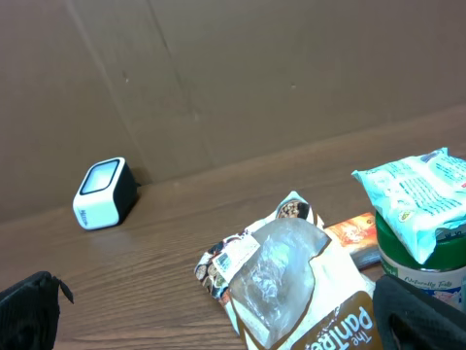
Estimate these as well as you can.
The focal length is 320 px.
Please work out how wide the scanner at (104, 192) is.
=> 128mm.
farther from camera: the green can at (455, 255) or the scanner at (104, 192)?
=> The scanner.
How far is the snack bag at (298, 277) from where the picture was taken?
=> 261mm.
